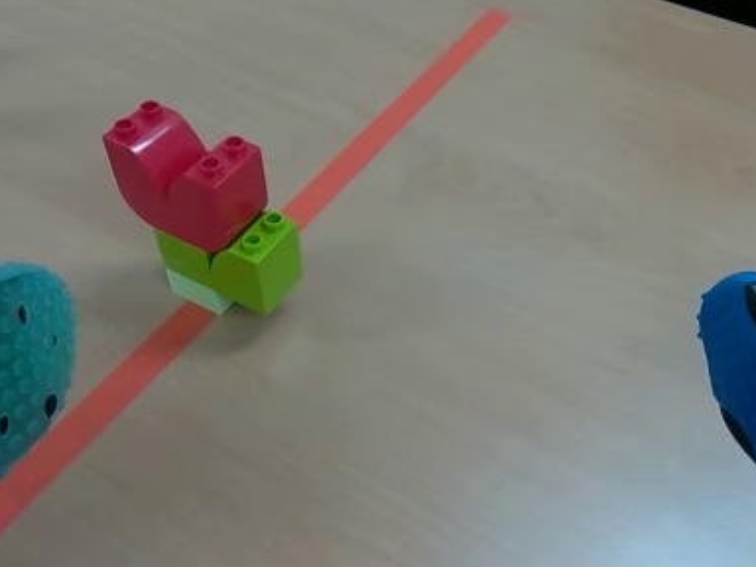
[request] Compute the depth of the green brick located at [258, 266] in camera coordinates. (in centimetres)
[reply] 36.2 centimetres
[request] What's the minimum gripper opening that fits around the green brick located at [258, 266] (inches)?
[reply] 2.0 inches
